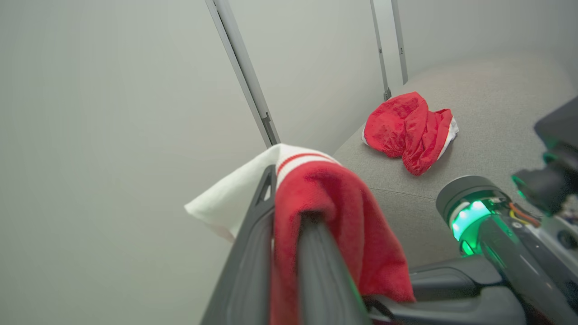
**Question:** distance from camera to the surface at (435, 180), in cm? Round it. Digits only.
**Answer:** 42

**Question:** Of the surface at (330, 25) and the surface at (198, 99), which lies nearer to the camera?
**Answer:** surface at (198, 99)

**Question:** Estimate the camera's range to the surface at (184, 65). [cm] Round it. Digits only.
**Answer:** 56

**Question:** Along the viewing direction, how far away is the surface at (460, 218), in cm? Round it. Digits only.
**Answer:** 14

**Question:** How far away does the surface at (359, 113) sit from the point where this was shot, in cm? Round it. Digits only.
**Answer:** 127

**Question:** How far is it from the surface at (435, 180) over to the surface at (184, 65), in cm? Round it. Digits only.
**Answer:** 63

